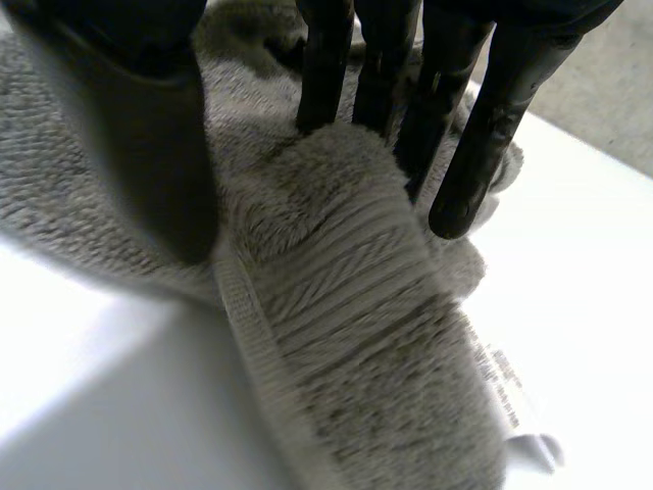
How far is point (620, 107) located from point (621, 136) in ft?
0.142

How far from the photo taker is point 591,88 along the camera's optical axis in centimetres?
60.8

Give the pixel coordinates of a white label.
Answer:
(506, 382)

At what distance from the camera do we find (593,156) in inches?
22.70

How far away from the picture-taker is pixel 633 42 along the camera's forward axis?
1.854ft

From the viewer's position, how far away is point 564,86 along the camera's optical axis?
0.625 m

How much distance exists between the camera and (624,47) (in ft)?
1.875

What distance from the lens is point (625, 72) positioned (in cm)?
58.2

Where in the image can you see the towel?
(348, 307)

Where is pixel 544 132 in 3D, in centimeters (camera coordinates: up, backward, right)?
(15.9, -57.9, 32.1)

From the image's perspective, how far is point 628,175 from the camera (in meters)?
0.577

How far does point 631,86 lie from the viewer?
23.04 inches

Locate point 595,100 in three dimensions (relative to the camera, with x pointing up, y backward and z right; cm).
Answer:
(21.7, -61.3, 41.9)
